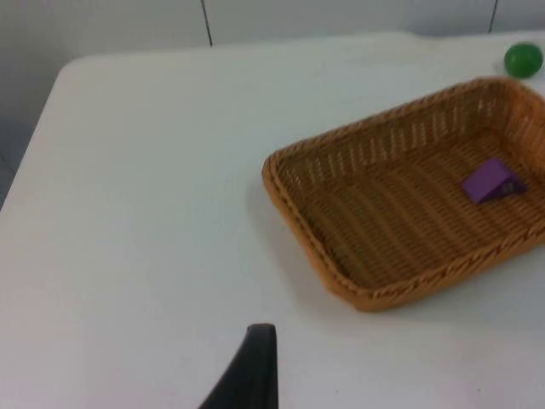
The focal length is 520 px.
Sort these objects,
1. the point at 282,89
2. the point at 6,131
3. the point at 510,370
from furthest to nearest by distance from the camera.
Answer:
the point at 6,131 > the point at 282,89 > the point at 510,370

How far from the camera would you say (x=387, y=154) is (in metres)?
0.56

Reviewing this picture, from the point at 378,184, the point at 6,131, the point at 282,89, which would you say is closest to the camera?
the point at 378,184

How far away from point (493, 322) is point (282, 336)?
0.584 feet

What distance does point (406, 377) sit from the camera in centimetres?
41.6

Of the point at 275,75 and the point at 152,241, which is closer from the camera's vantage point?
the point at 152,241

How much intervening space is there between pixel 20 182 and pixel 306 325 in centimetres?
37.8

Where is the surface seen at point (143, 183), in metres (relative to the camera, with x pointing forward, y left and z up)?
(0.589, 0.149, 0.034)

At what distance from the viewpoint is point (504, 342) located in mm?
430

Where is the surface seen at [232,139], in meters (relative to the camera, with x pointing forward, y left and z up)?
(0.631, 0.053, 0.090)

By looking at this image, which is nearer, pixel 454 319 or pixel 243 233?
pixel 454 319

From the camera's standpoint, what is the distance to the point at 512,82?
56.5 cm

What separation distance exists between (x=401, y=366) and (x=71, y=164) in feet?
1.43

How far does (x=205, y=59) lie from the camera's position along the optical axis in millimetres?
762

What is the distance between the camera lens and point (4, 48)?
31.33 inches

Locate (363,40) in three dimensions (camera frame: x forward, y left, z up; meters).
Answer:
(0.766, -0.127, 0.253)

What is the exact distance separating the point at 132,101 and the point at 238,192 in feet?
0.78

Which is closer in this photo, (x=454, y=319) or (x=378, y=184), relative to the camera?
(x=454, y=319)

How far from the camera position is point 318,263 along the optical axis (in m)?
0.43

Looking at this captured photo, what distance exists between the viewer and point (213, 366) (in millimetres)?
433

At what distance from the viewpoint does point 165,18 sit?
2.497 feet

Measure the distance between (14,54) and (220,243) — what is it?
20.44 inches

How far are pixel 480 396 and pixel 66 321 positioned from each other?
13.92 inches
